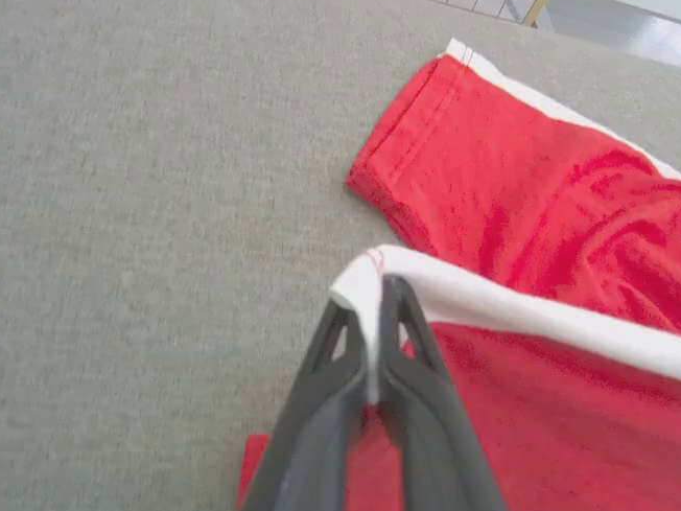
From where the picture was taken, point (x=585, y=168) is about 27.9 centimeters away.
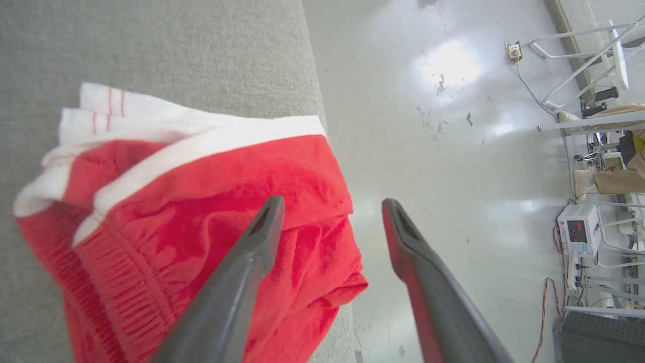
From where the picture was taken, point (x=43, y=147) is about 10.1 centimeters away.
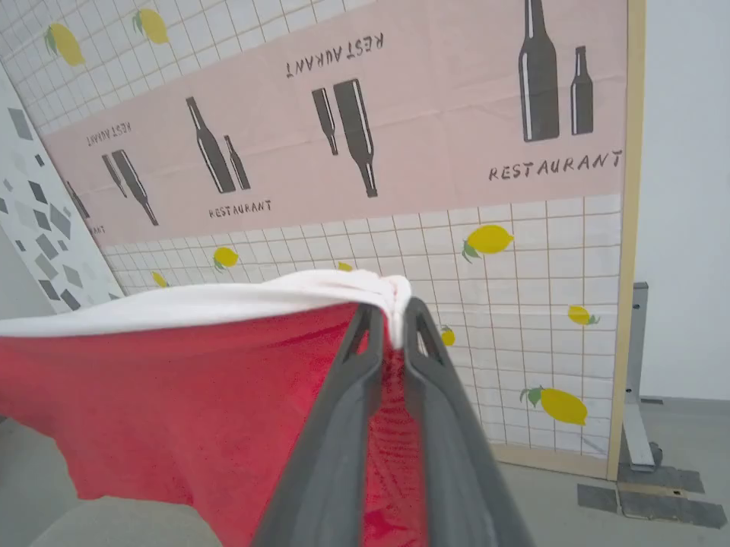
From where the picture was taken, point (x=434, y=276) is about 66.5 centimeters away.
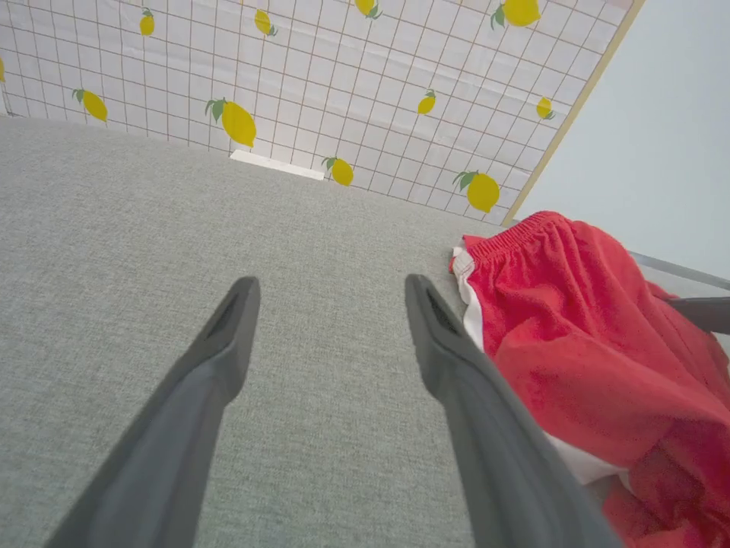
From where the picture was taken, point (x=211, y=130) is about 78.9 centimeters away.
